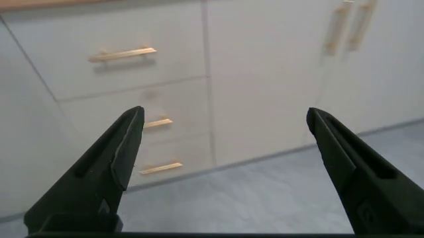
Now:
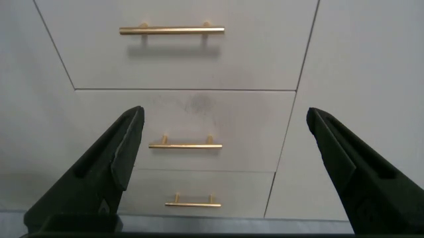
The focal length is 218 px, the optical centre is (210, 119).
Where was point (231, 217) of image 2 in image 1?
[191, 173]
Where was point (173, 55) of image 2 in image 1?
[125, 69]
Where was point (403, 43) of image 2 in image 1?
[257, 41]
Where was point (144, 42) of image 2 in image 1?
[105, 63]
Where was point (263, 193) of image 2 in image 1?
[208, 148]
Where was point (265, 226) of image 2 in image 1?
[216, 173]
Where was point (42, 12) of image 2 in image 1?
[31, 56]
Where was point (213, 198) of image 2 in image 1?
[175, 160]
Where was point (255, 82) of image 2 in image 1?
[181, 76]
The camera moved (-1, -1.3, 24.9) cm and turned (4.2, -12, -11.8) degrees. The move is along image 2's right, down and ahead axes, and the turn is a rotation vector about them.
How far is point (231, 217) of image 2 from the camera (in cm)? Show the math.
Same point in image 1: (191, 173)
Lens distortion: small
Corrected for the turn = (191, 173) rotated by (-4.2, 12, 11.8) degrees = (224, 190)
Parallax in y = 190 - 217 = -27 px
Pixels from centre = 190 - 119 = 71 px
Depth = (focal length · move down - pixels from centre · move ahead) / parallax = (218 · (-1.3) - 71 · 24.9) / (-27) = (-283.4 - 1767.9) / (-27) = -2051.3 / (-27) = 76.0 cm
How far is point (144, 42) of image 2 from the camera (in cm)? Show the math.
Same point in image 1: (105, 63)
Lens distortion: small
Corrected for the turn = (105, 63) rotated by (-4.2, 12, 11.8) degrees = (168, 69)
Parallax in y = 69 - 42 = 27 px
Pixels from centre = 69 - 119 = -50 px
Depth = (focal length · move down - pixels from centre · move ahead) / parallax = (218 · (-1.3) - (-50) · 24.9) / 27 = (-283.4 - (-1245)) / 27 = 961.6 / 27 = 35.6 cm
